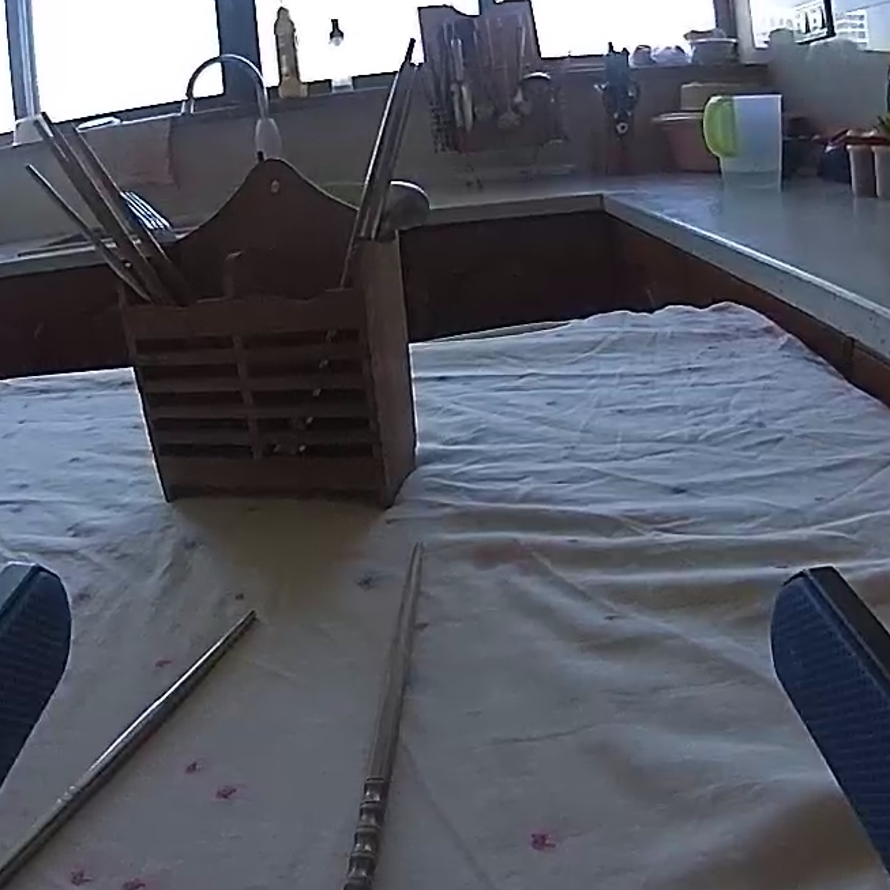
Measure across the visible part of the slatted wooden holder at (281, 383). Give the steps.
Actual size ≈ 18.9 cm
Edge pixels: (252, 170), (279, 493)
Size in the image = √((279 − 252)² + (493 − 170)²) = 324 px
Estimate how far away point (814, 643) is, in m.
0.090
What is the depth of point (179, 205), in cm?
200.9
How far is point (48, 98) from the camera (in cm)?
218.4
